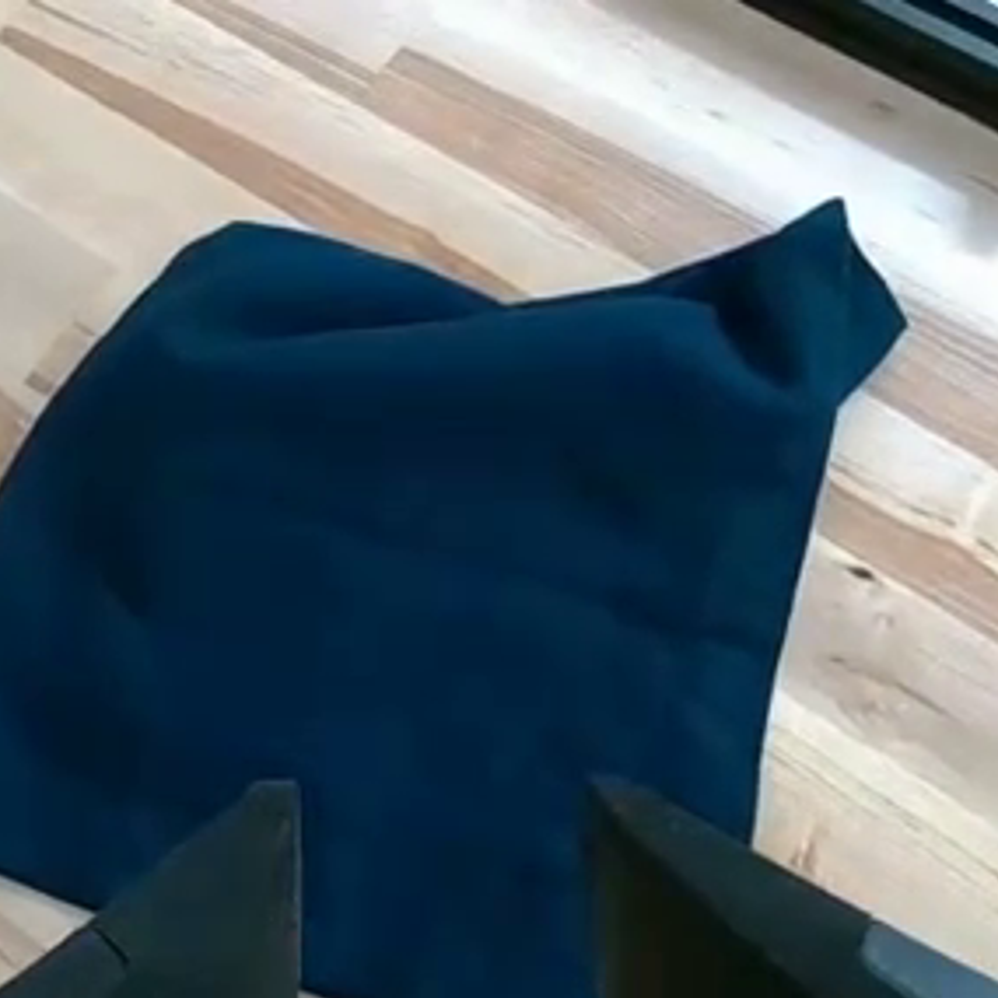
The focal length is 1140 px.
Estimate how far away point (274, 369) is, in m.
0.300
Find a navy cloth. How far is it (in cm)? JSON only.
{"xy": [376, 562], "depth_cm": 30.8}
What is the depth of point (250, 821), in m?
0.095
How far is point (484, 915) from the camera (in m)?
0.288
